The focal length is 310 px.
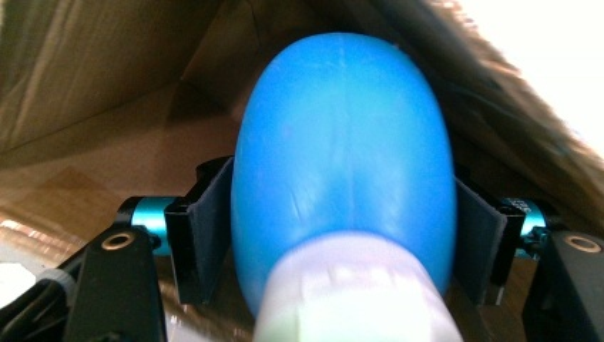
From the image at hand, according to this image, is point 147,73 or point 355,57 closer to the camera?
point 355,57

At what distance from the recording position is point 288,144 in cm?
7.1

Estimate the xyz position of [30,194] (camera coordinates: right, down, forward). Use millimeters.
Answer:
(-77, 7, 87)

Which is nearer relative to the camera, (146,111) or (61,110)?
(61,110)

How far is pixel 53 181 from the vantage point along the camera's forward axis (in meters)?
0.094

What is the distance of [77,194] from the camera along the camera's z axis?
96mm

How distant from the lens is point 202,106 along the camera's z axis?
0.209 metres

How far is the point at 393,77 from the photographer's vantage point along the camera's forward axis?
77 millimetres

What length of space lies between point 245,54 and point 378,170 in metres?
0.174

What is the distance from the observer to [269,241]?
68mm

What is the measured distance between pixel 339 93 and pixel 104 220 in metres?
0.073

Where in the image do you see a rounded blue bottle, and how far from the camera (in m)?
(342, 163), 0.068 m

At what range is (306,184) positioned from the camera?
0.221ft

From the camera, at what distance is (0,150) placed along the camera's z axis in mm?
87

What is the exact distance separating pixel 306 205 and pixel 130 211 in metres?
0.044

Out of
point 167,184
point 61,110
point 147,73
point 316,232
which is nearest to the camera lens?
point 316,232

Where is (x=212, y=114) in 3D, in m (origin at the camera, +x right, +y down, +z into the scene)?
(-0.060, -0.038, 0.208)

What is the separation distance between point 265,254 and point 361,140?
0.108ft
